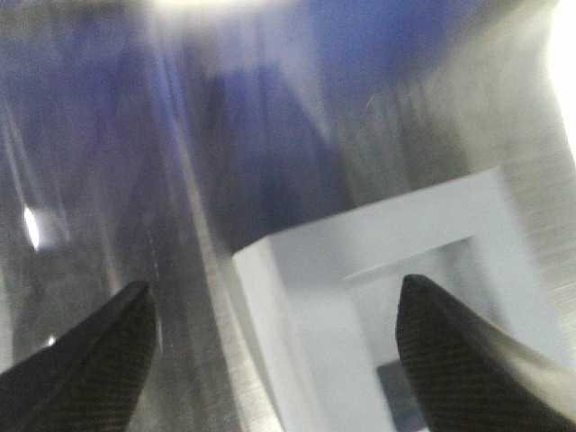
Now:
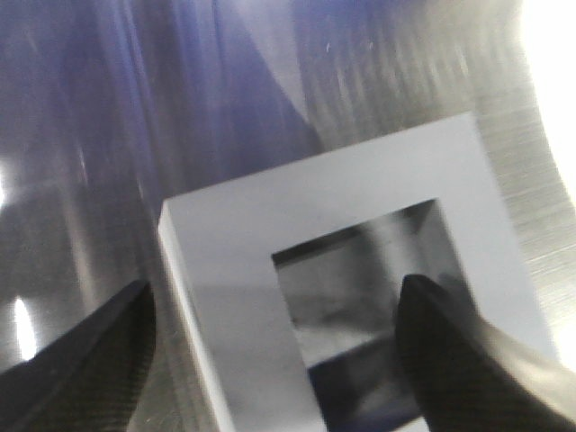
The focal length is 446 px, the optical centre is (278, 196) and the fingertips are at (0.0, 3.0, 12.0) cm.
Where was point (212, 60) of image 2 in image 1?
[257, 120]
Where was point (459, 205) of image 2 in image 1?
[490, 242]
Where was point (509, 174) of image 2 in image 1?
[534, 212]
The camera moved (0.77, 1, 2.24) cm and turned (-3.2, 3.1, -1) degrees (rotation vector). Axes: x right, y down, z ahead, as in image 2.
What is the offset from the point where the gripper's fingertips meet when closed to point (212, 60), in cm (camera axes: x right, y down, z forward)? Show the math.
Same point in image 1: (257, 120)
Lens distortion: small
With the camera's turn undone = (257, 120) rotated by (3.2, -3.1, 1) degrees = (234, 93)
Disparity in y = 93 - 60 = 33 px
Pixels from centre = 93 - 196 = -103 px
Depth = (focal length * move down - pixels from centre * move ahead) / disparity = (446 * 1 - (-103) * 2.24) / 33 = (446 - (-230.72)) / 33 = 676.72 / 33 = 20.5 cm
Right of the camera = (x - centre x) * depth / focal length = (212 - 278) * 20.5 / 446 = -3.0 cm
Down from the camera = (y - centre y) * depth / focal length = (60 - 196) * 20.5 / 446 = -6.3 cm
From the fingertips = (right, down, depth) - fingertips = (-3.0, -6.3, 20.5) - (0.0, 3.0, 12.0) = (-3.0, -9.3, 8.5) cm
Between the fingers? no
